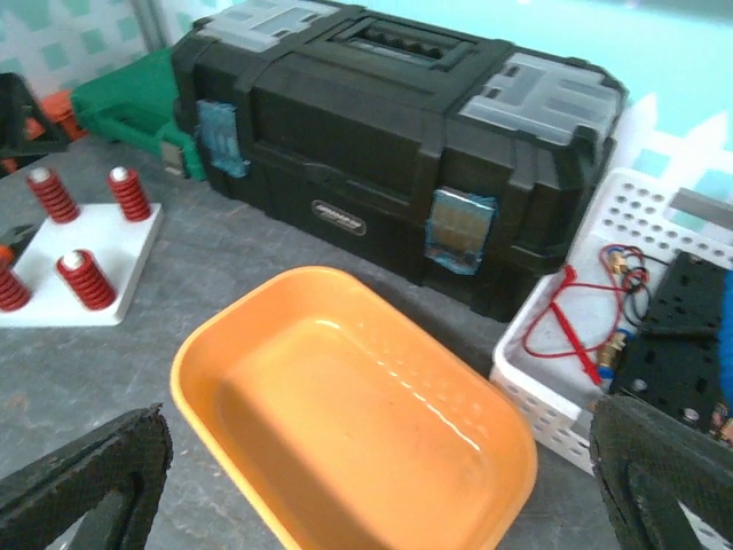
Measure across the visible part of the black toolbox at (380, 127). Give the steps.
Physical span ~ 23.2 cm
Edges: (331, 241), (426, 25)
Span in pixels = sqrt((426 - 331)**2 + (241 - 25)**2) = 236 px
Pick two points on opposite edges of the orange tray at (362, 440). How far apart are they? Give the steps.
Physical span ~ 16.3 cm
Edges: (272, 529), (426, 335)
Span in pixels = sqrt((426 - 272)**2 + (529 - 335)**2) = 248 px
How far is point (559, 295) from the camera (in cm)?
44.2
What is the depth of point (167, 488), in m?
0.321
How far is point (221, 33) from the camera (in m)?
0.411
